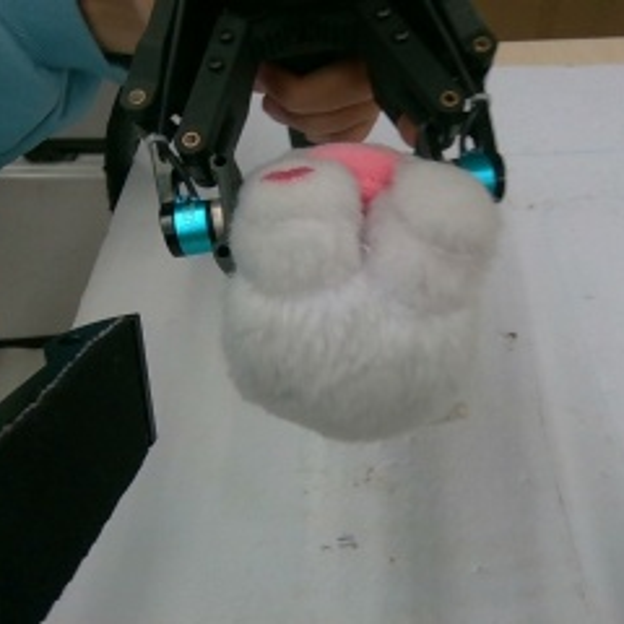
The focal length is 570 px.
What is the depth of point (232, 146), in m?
0.17
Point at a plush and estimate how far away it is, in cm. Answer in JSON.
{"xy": [365, 230], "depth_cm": 9.1}
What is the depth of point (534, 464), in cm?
27.3
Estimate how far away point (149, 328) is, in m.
0.33
